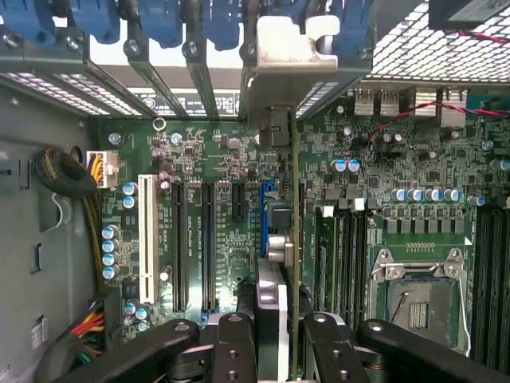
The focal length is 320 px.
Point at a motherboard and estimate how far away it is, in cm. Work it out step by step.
Location: (392, 197)
Opposite edges: (103, 217), (475, 230)
Size in the image = sqrt((475 - 103)**2 + (230 - 217)**2) = 372 px
Physical size ~ 27.4 cm
Distance = focal length * physical size / size in the image = 320 * 27.4 / 372 = 23.6 cm
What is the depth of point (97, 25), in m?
0.097
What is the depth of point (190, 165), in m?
0.219
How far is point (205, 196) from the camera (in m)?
0.217
